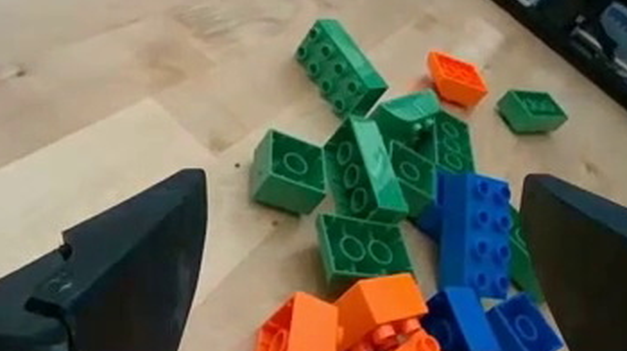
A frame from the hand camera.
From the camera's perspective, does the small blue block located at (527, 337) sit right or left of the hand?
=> right
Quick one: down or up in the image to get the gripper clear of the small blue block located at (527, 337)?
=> up
